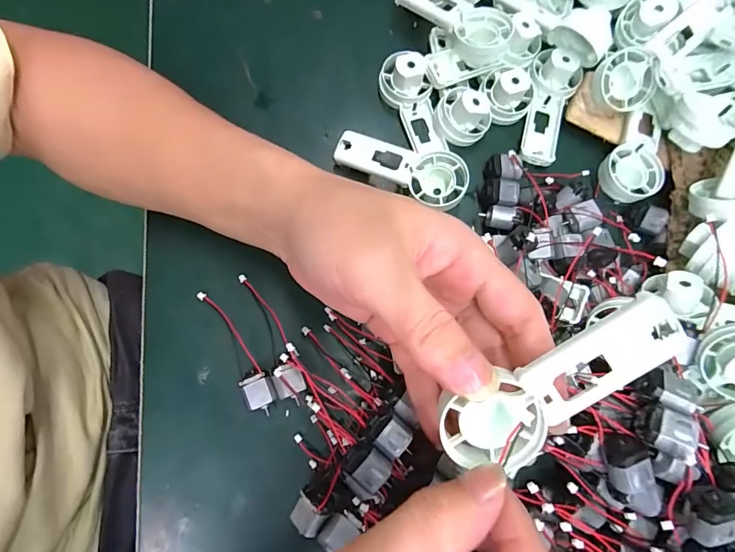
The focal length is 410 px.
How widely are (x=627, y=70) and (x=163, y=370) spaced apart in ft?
1.22

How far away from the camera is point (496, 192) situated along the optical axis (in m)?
0.28

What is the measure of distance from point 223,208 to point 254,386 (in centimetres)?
11.0

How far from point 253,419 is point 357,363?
2.95 inches

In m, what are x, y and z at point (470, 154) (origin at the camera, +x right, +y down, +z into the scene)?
(0.077, -0.091, 0.311)

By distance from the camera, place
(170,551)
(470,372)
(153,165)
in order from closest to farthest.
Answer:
(470,372) → (153,165) → (170,551)

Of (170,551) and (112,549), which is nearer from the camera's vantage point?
(170,551)

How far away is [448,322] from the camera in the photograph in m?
0.15

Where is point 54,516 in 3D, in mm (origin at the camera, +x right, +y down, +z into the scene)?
(-247, 190, 326)

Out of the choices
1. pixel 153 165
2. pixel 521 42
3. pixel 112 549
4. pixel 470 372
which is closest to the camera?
pixel 470 372

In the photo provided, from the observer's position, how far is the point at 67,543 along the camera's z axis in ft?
1.16

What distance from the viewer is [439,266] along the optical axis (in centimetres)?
16.8

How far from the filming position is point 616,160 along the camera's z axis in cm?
29.4

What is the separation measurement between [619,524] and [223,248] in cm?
28.5

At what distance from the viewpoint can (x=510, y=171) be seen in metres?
0.29

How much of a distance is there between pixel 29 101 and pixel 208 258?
0.13m

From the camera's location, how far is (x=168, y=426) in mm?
256

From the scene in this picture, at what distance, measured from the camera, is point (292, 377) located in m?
0.26

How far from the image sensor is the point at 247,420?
10.31 inches

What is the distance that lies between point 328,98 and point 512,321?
10.26 inches

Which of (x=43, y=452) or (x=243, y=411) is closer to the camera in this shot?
(x=243, y=411)

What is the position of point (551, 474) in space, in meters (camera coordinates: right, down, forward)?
(0.119, 0.128, 0.268)

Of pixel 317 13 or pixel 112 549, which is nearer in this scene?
pixel 317 13
